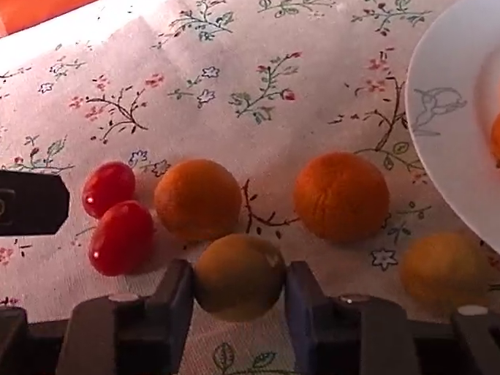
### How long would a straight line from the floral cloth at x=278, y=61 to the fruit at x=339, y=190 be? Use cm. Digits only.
11.4

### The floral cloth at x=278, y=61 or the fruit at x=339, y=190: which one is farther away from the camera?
floral cloth

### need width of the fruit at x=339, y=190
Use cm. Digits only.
3.3

